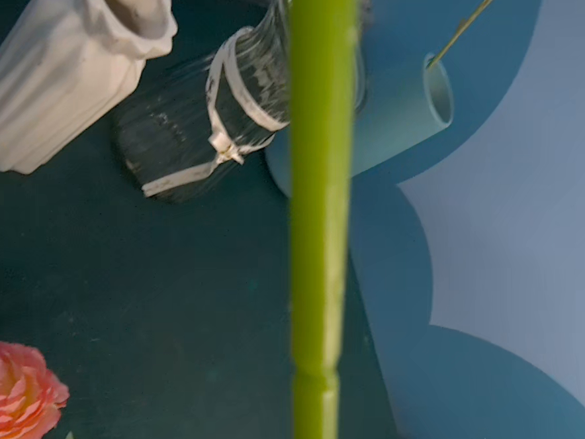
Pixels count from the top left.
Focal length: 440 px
I'm wondering how far the point at (248, 52) is from the teal vase near (400, 113). In centimetres, please. Round it. Format: JSON -> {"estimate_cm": 20}
I'm wondering how far the point at (237, 325) is from the point at (465, 185). In centimetres, please. Round it. Format: JSON -> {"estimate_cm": 38}
I'm wondering how far the point at (253, 267) is from the point at (552, 18). In centimetres, please. Round it. Format: JSON -> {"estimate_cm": 44}
I'm wondering how far the point at (519, 242) is from the point at (203, 376). In centimetres, please. Round it. Format: JSON -> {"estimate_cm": 46}
